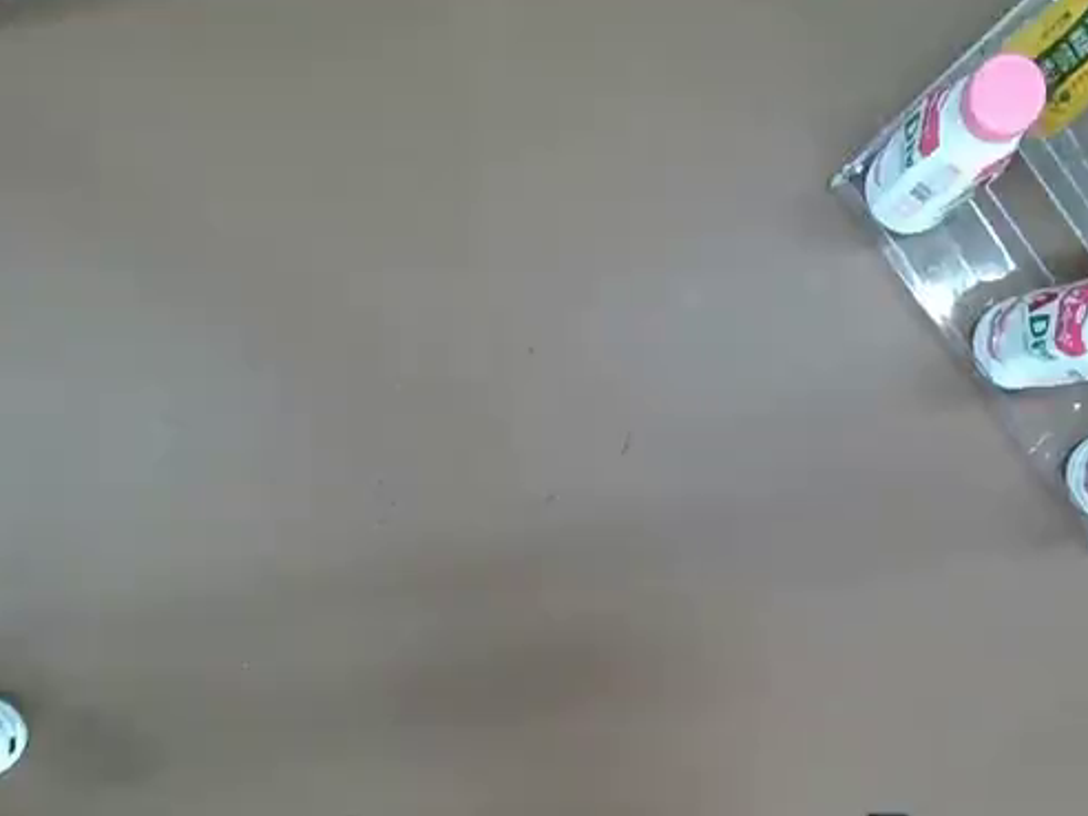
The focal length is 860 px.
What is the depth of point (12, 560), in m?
0.661
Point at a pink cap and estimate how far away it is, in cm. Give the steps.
Pixel: (1007, 93)
Edge pixels: (976, 71), (1031, 126)
Size in the image = sqrt((1031 - 976)**2 + (126 - 71)**2) = 78 px
Physical size ~ 3.9 cm
Distance from the camera = focal length * physical size / size in the image = 860 * 3.9 / 78 = 43.0 cm
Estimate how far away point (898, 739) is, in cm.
67.9
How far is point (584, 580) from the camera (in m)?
0.662
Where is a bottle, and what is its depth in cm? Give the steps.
Pixel: (958, 138)
Edge pixels: (922, 100), (986, 179)
Size in the image = sqrt((986 - 922)**2 + (179 - 100)**2) = 102 px
Physical size ~ 5.9 cm
Distance from the camera = focal length * physical size / size in the image = 860 * 5.9 / 102 = 49.7 cm
